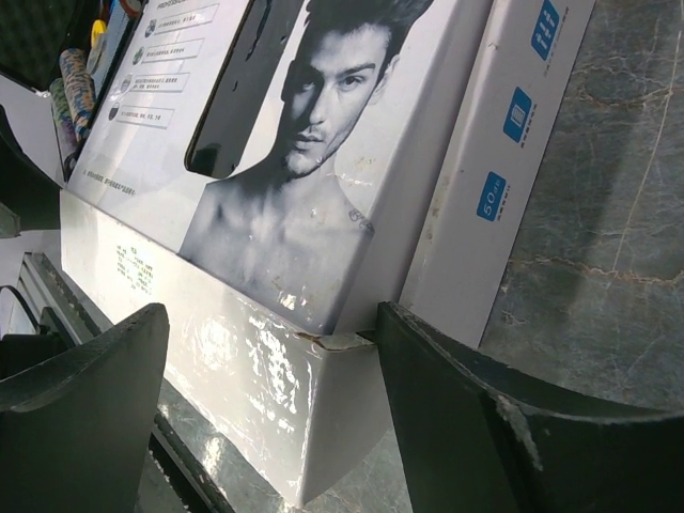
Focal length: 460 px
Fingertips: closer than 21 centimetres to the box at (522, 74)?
yes

